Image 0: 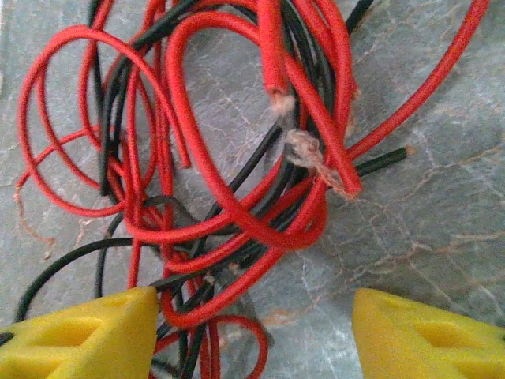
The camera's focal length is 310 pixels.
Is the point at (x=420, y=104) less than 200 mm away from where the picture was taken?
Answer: yes
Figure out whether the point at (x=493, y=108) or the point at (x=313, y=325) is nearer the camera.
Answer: Comparing how far the point at (x=313, y=325) and the point at (x=493, y=108) are from the camera, the nearer is the point at (x=493, y=108).
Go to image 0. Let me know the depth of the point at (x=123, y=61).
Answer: The point at (x=123, y=61) lies at roughly 114 mm from the camera.
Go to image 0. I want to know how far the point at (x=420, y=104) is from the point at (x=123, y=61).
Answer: The point at (x=420, y=104) and the point at (x=123, y=61) are 101 mm apart.
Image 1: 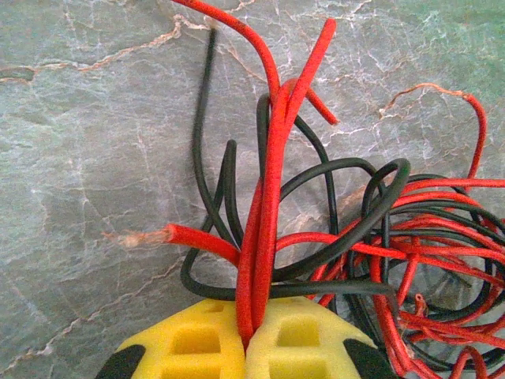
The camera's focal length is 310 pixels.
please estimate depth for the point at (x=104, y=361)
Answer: The z-distance from the camera to the point at (x=104, y=361) is 102 mm.
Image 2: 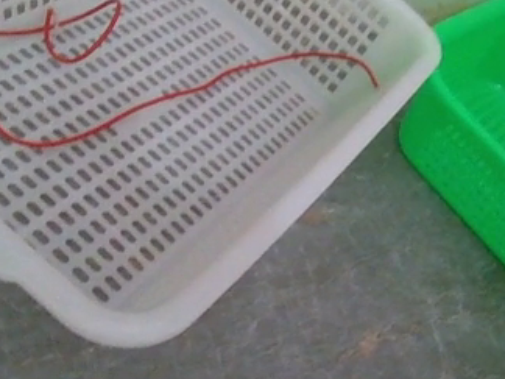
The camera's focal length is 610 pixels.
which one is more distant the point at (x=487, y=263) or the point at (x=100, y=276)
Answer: Checking the point at (x=487, y=263) against the point at (x=100, y=276), the farther from the camera turns out to be the point at (x=487, y=263).
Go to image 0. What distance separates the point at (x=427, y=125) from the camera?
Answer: By my estimate, the point at (x=427, y=125) is 83 mm from the camera.
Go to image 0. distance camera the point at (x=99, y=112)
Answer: Measured from the camera, the point at (x=99, y=112) is 126 mm away.
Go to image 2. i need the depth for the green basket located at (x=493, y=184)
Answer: The photo places the green basket located at (x=493, y=184) at a depth of 450 mm.
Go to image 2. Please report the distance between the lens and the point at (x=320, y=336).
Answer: The range from the camera to the point at (x=320, y=336) is 400 mm.
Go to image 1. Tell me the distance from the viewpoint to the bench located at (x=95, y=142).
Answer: The range from the camera to the bench located at (x=95, y=142) is 105 mm.
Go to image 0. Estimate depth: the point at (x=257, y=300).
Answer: Looking through the camera, the point at (x=257, y=300) is about 117 mm away.
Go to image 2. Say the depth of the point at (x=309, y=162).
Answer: Along the camera's viewing axis, the point at (x=309, y=162) is 400 mm out.
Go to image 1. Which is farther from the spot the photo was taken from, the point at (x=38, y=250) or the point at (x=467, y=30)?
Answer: Between the point at (x=38, y=250) and the point at (x=467, y=30), the greater distance from the camera belongs to the point at (x=467, y=30).
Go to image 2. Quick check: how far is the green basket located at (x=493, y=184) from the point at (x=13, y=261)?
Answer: Taking depth into account, the green basket located at (x=493, y=184) and the point at (x=13, y=261) are 344 mm apart.
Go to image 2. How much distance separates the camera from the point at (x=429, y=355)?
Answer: Looking through the camera, the point at (x=429, y=355) is about 423 mm away.
